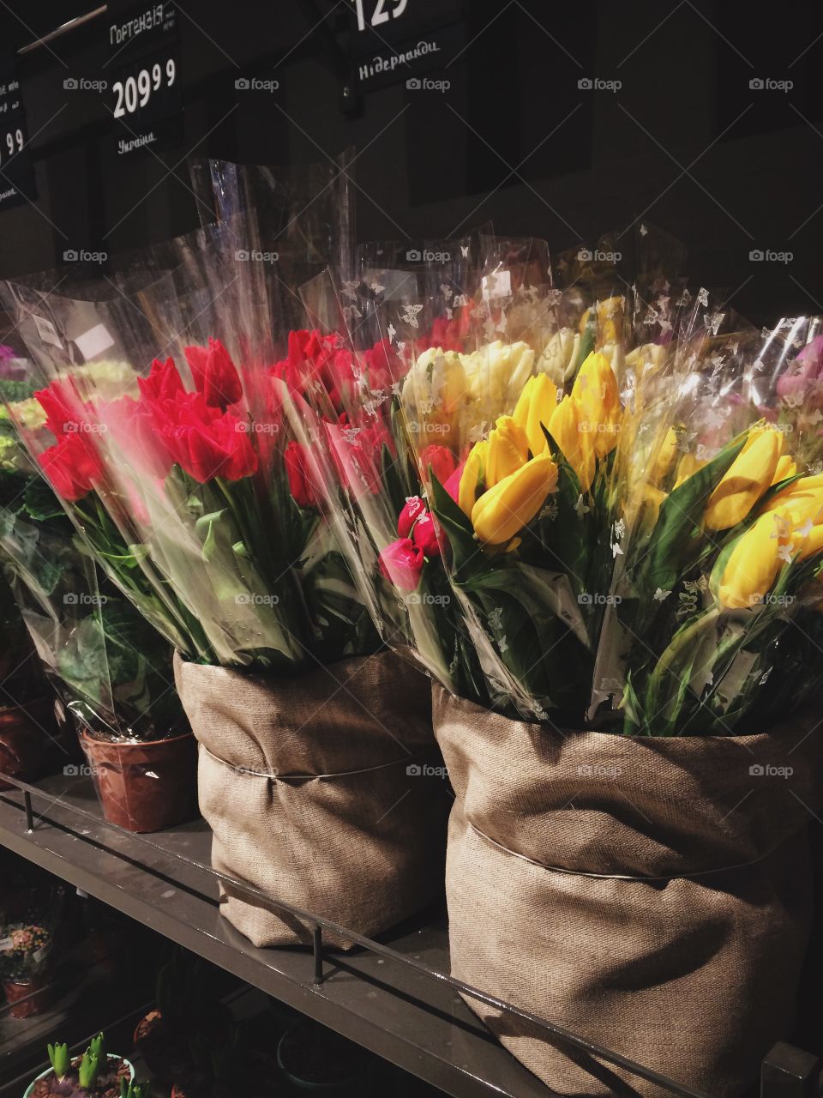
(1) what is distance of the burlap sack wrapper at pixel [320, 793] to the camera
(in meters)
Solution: approximately 1.090 m
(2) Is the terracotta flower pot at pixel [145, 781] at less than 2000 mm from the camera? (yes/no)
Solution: yes
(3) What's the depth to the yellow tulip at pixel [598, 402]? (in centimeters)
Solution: approximately 90.7 cm
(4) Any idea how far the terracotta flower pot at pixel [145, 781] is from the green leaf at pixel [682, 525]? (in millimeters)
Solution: approximately 637 mm
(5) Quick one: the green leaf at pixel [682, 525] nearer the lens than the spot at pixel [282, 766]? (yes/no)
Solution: yes
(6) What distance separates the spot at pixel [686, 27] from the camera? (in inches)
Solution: approximately 65.8 in
